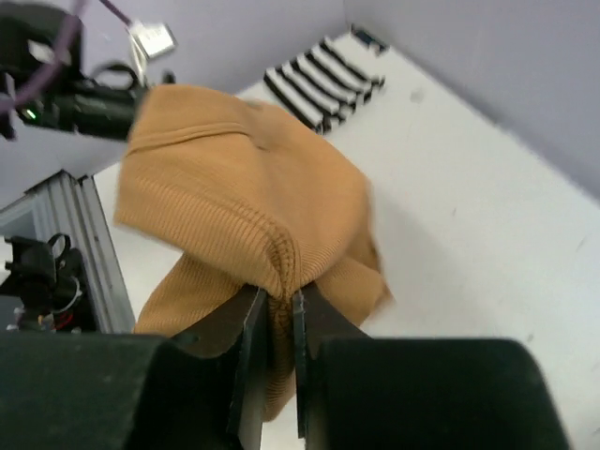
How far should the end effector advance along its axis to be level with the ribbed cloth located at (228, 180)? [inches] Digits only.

0.4

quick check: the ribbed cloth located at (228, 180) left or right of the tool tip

left

